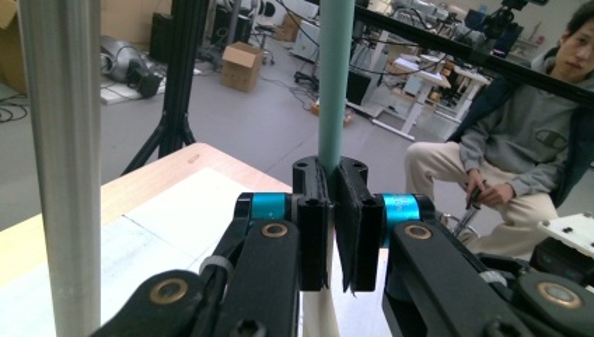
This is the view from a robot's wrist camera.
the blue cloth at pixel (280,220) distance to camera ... Not in view
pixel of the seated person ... (521,141)
